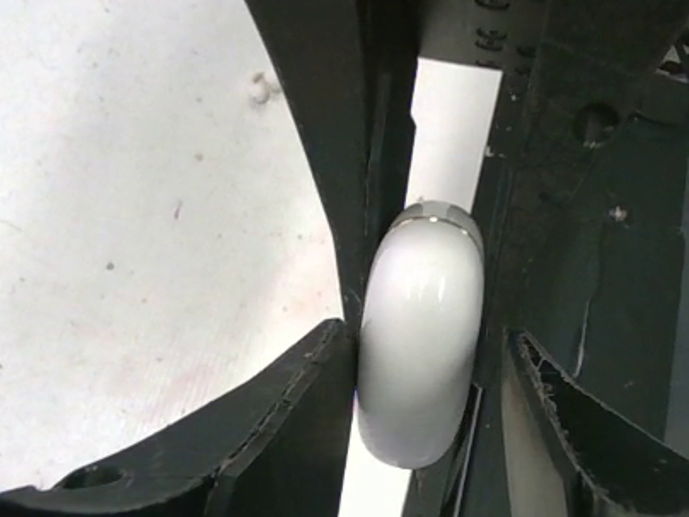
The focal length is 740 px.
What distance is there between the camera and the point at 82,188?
1.695 ft

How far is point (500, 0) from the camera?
14.1 centimetres

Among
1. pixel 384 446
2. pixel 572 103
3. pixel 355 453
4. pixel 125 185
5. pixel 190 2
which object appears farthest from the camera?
pixel 190 2

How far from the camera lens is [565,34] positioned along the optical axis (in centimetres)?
11.0

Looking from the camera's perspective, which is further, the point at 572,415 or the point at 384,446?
the point at 384,446

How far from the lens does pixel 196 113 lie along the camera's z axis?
0.538 meters

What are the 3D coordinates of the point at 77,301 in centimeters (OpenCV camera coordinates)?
(-16.6, 2.7, 49.5)

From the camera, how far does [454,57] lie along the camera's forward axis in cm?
17.3

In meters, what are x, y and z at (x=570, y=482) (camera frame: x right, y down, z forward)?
(0.022, 0.022, 0.070)

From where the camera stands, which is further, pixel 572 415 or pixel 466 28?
pixel 466 28

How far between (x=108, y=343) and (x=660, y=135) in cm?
42.9

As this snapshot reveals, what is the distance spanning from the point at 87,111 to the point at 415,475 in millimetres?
331

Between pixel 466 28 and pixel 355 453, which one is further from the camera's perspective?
pixel 355 453

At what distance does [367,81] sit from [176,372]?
38.4 cm

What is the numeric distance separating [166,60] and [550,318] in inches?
12.97

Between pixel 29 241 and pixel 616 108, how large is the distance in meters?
0.455

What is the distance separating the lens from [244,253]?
51.1 centimetres

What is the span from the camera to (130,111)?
1.755 feet

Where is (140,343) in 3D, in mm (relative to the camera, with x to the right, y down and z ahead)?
(-126, 54, 490)

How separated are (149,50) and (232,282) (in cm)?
18.2

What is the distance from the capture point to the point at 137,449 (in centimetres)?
8.9

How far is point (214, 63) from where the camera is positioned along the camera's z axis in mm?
550

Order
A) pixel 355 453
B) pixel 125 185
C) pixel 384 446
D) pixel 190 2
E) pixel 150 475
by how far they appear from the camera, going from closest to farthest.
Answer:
pixel 150 475 → pixel 384 446 → pixel 355 453 → pixel 125 185 → pixel 190 2
